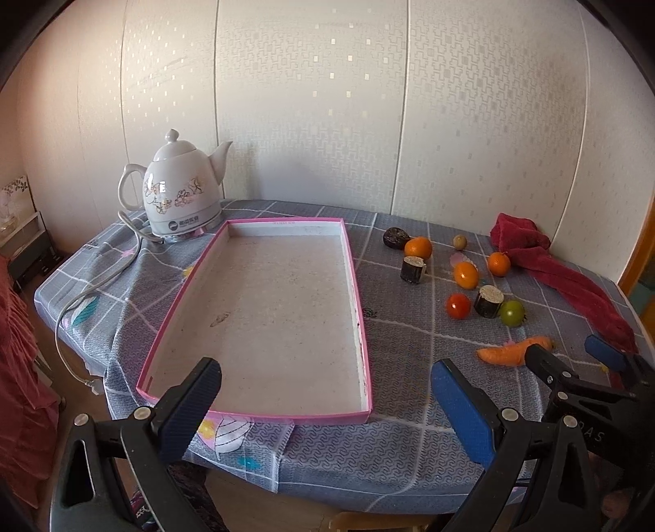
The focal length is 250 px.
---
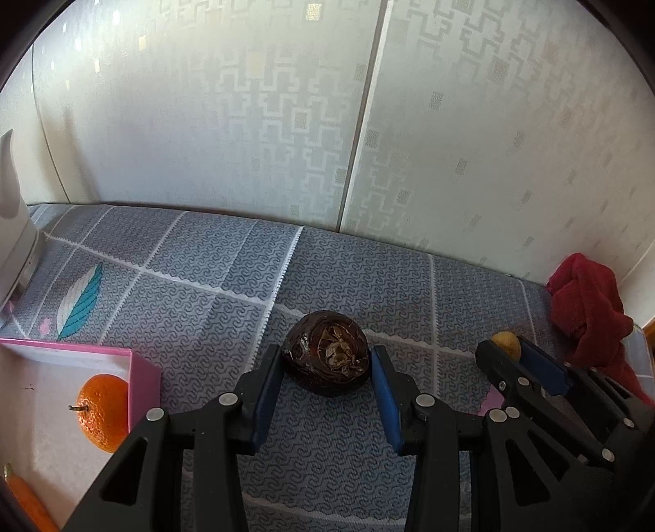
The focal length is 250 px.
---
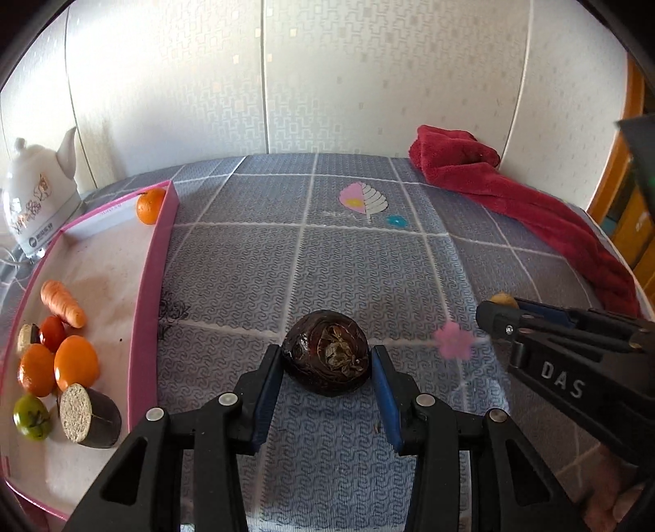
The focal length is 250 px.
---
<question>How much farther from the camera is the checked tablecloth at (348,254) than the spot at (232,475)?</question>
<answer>13.9 cm behind.</answer>
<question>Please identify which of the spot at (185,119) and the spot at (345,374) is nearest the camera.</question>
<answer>The spot at (345,374) is closer.</answer>
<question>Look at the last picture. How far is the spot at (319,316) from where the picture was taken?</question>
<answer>Around 11.7 cm.</answer>
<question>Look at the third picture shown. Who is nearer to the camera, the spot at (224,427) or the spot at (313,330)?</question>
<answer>That's the spot at (224,427).</answer>
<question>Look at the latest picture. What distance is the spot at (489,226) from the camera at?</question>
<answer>22.4 cm, roughly.</answer>
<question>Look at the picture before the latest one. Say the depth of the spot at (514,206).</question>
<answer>Approximately 14.4 cm.</answer>
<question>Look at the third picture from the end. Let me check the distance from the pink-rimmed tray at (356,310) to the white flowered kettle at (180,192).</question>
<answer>It comes to 33.4 cm.</answer>
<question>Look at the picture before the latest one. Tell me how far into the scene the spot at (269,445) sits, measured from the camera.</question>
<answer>I'd estimate 9.9 cm.</answer>
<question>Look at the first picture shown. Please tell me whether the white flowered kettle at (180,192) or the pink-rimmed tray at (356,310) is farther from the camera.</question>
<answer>The white flowered kettle is farther.</answer>
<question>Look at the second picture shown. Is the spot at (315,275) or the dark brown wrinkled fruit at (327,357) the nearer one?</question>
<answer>The dark brown wrinkled fruit at (327,357) is nearer the lens.</answer>
